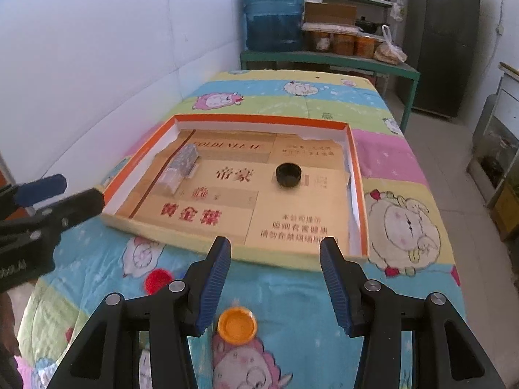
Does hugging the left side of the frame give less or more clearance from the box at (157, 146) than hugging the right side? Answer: less
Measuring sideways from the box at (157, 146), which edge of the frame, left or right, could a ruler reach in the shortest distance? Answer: left
